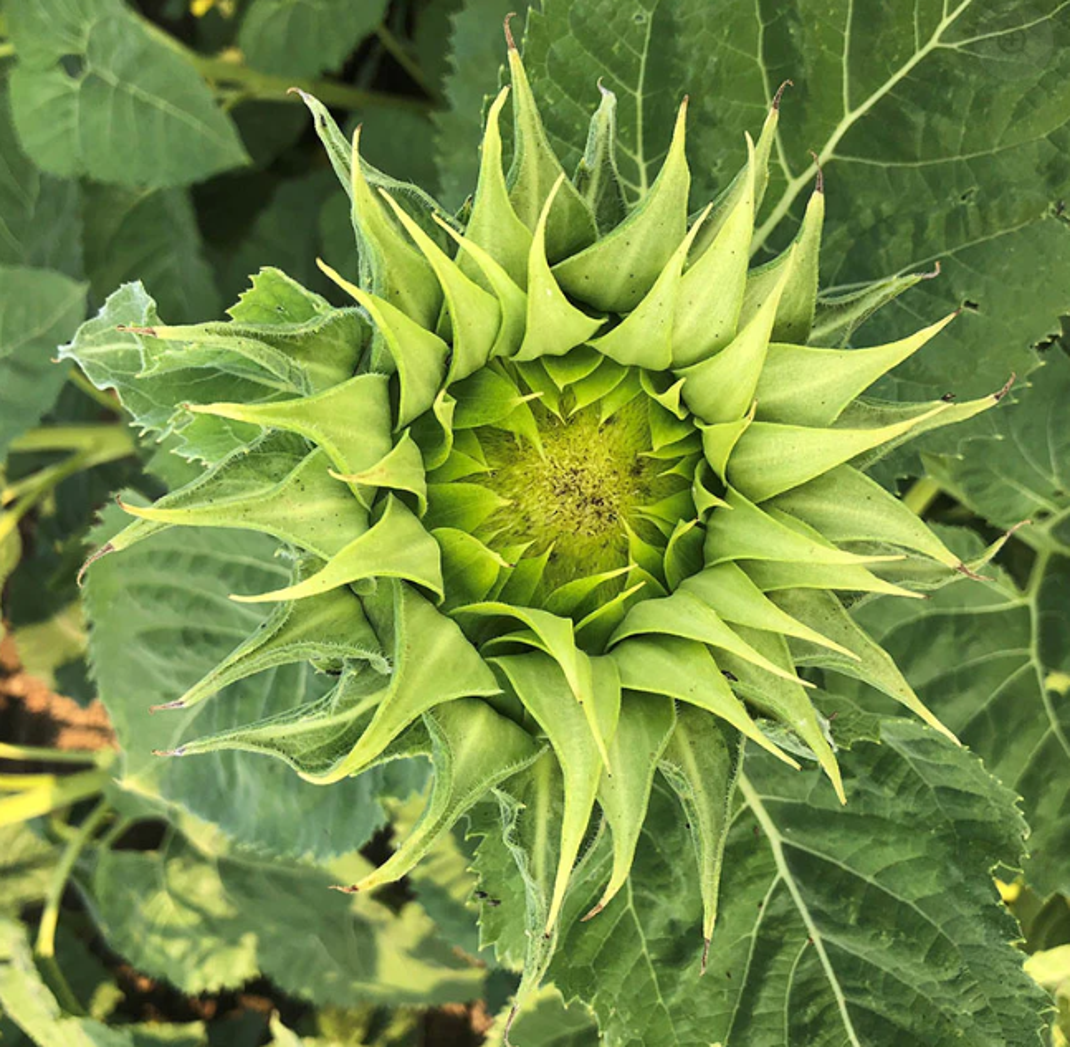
Would a 30 centimeters slot accommodate the spiral arrangement of bracts widthwise? Format: JSON Answer: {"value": true}
Would a 7 centimeters slot accommodate the flower head center widthwise? Format: JSON Answer: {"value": true}
how far away is the flower head center from the camera in this shot
I need it in cm. A rough figure will do. Format: JSON Answer: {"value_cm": 29}
